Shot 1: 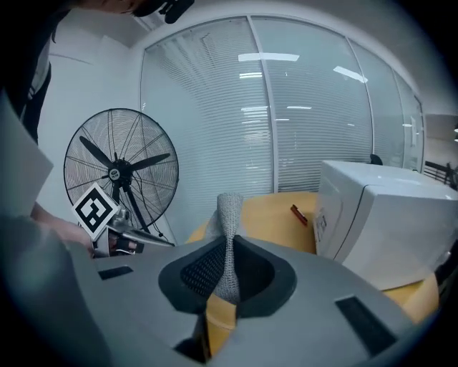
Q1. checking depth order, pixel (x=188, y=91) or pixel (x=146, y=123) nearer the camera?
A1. Pixel (x=146, y=123) is closest.

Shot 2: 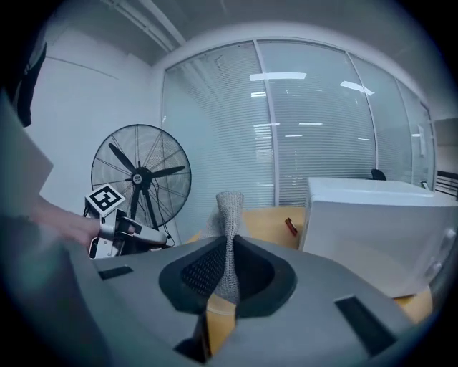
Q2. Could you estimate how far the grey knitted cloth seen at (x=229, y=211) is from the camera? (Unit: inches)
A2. 4.4 inches.

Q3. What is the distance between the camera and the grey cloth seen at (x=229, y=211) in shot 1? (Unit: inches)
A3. It's 4.4 inches away.

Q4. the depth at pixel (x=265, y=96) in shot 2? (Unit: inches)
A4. Its depth is about 28.3 inches.

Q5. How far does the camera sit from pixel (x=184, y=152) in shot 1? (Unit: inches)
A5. It's 31.3 inches away.

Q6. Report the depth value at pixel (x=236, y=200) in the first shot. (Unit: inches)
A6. 4.8 inches, roughly.

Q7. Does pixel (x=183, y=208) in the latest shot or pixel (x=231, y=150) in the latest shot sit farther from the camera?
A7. I'd go with pixel (x=183, y=208) in the latest shot.

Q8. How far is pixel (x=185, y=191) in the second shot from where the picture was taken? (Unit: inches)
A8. About 31.8 inches from the camera.

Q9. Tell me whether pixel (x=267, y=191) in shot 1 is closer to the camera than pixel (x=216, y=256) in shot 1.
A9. no

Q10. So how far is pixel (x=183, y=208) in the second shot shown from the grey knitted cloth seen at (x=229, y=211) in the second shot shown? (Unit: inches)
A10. Roughly 43.3 inches.

